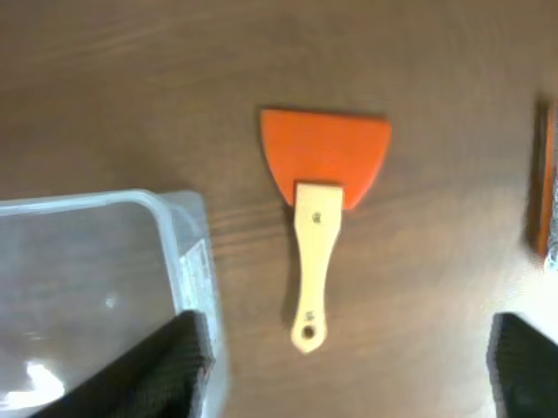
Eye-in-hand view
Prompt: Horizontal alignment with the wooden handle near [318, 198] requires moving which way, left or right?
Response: left

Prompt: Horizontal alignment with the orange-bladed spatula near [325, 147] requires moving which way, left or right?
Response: left

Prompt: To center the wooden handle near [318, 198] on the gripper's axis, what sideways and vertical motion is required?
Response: left 0.021 m, down 0.090 m

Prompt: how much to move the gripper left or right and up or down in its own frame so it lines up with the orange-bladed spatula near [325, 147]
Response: left 0.016 m, down 0.055 m

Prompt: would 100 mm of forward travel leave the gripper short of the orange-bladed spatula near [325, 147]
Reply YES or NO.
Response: YES

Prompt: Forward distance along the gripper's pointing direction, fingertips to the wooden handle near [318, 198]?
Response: 0.227 m

